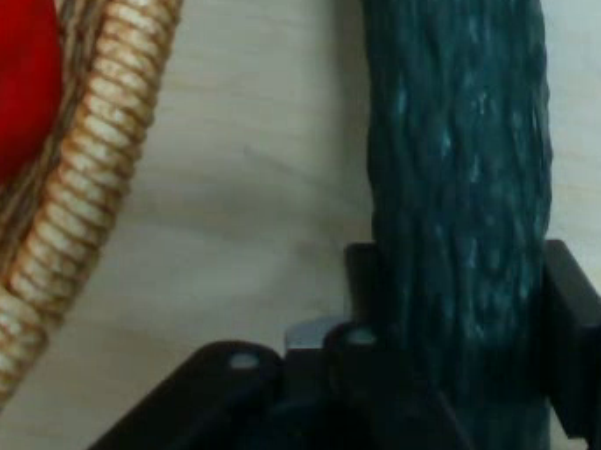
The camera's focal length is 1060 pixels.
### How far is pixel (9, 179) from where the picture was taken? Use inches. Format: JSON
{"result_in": 8.9}

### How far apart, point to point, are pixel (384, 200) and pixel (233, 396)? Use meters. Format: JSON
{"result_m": 0.062}

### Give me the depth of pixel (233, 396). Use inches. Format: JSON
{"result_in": 5.4}

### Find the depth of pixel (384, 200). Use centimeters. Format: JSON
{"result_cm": 18.7}

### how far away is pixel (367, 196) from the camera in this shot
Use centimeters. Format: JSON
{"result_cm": 22.9}

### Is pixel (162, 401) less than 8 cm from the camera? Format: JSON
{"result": false}

